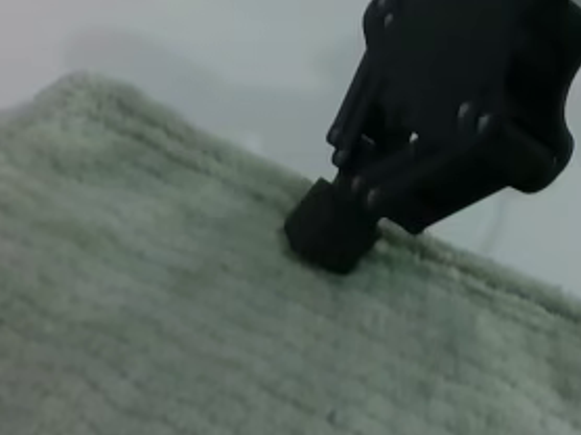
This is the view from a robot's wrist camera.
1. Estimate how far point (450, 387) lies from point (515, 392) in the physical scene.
The direct distance between point (515, 392) and point (450, 387) works out to 0.7 in.
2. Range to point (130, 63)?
Seen from the camera, point (130, 63) lies at a depth of 17.4 in.
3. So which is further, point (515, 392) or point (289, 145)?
Out of point (515, 392) and point (289, 145), the one further from the camera is point (289, 145).
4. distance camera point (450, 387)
The depth of point (450, 387) is 12.8 in.
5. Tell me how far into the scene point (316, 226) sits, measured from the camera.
Point (316, 226) sits 14.0 in from the camera.
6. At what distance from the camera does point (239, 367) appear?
Point (239, 367) has a depth from the camera of 12.4 in.
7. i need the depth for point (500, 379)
The distance from the camera to point (500, 379) is 13.1 in.
